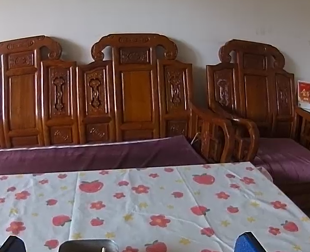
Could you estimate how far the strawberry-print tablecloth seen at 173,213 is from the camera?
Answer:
Around 68.3 cm
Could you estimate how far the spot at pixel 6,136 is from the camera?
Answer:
Around 144.4 cm
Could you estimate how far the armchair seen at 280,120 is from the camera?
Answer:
Around 171.8 cm
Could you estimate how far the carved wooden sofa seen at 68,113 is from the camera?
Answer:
Around 150.7 cm
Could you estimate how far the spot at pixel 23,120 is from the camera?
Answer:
Around 146.3 cm
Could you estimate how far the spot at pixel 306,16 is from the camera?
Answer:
Around 170.4 cm
